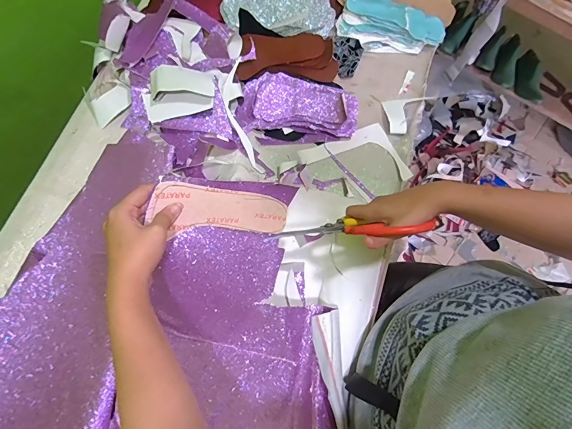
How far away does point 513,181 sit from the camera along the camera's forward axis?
1.404 meters

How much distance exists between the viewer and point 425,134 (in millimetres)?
1361

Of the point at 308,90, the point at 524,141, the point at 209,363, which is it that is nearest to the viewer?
the point at 209,363

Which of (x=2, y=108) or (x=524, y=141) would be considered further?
(x=524, y=141)

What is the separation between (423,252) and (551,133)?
854 millimetres

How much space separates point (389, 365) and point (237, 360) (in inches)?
7.76

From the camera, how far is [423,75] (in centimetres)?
65.1

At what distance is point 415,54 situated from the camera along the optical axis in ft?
2.196

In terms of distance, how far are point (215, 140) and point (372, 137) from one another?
0.929 feet

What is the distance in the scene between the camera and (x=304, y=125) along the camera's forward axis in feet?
1.968

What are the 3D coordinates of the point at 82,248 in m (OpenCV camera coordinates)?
(-0.309, 0.052, 0.509)

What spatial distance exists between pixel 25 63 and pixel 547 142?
6.481ft

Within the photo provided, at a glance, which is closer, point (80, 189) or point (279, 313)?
point (279, 313)

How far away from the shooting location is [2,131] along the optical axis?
95.1 cm

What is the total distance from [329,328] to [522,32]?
1958mm

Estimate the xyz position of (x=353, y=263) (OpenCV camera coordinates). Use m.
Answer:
(0.105, 0.076, 0.516)

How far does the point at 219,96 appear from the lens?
1.885 ft

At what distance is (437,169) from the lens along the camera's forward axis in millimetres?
1410

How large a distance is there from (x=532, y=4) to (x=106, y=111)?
109.5 cm

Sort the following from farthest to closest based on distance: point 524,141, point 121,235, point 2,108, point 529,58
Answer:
point 524,141 → point 529,58 → point 2,108 → point 121,235

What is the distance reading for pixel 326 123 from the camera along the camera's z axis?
23.41 inches

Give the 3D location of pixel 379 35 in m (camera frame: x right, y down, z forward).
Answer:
(0.187, -0.356, 0.666)

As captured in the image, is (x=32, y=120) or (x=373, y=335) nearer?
(x=373, y=335)
